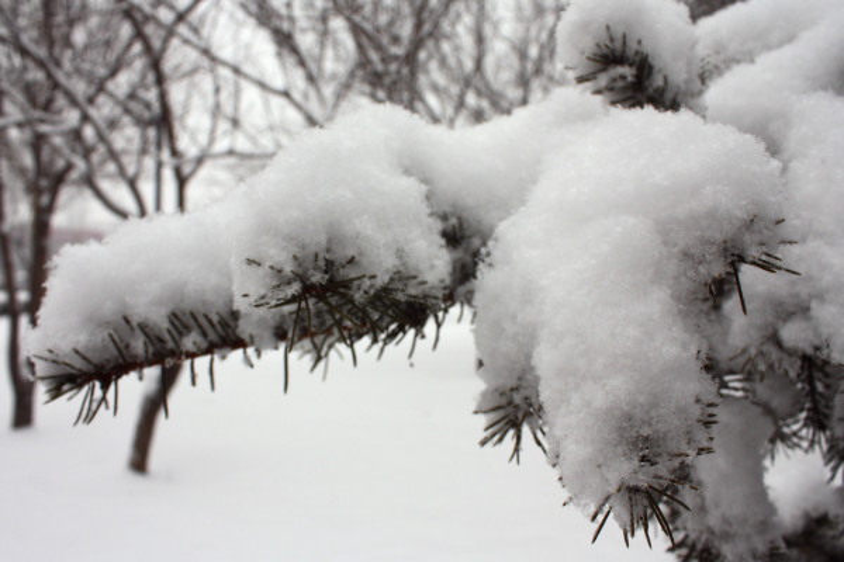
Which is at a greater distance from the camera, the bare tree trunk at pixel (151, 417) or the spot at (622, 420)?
The bare tree trunk at pixel (151, 417)
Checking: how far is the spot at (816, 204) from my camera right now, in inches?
About 31.4 in
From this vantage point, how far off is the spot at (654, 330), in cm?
About 63.4 cm
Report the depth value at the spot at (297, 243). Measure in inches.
About 27.4 in
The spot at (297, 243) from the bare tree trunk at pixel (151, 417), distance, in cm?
About 332.8 cm
